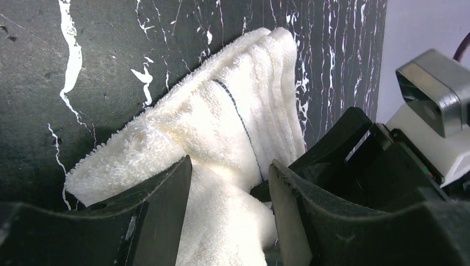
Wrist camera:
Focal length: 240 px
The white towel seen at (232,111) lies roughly 1.7 in from the fingertips.
